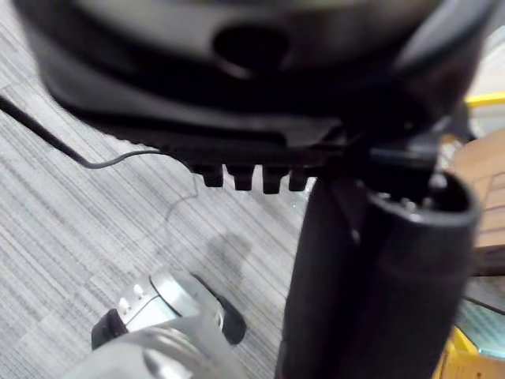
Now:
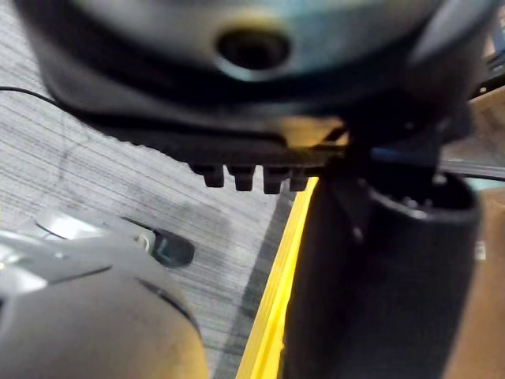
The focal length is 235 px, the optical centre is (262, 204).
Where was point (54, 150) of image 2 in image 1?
[165, 201]
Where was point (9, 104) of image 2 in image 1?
[147, 160]
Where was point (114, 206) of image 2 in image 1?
[191, 261]
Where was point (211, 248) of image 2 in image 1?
[257, 328]
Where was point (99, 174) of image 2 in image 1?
[190, 230]
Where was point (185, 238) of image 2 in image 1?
[238, 311]
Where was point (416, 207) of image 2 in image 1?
on the gripper
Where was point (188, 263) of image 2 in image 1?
[235, 339]
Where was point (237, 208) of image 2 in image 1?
hidden
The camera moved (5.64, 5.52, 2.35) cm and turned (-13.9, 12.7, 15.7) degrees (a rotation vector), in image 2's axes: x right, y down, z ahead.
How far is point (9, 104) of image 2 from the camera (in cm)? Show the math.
Match in image 1: (147, 160)
Lens distortion: too large to triangulate
Estimated depth ~ 44.5 cm
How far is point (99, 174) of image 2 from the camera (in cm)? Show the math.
Match in image 1: (190, 230)
Lens distortion: small
Without the rotation = (190, 230) rotated by (13.9, -12.7, -15.7) degrees = (132, 201)
Disparity in x = 132 - 99 = 33 px
Pixels from centre = 132 - 262 = -130 px
Depth = (focal length * move right - pixels from centre * move ahead) / disparity = (235 * 5.64 - (-130) * 2.35) / 33 = (1325.4 - (-305.5)) / 33 = 1630.9 / 33 = 49.4 cm
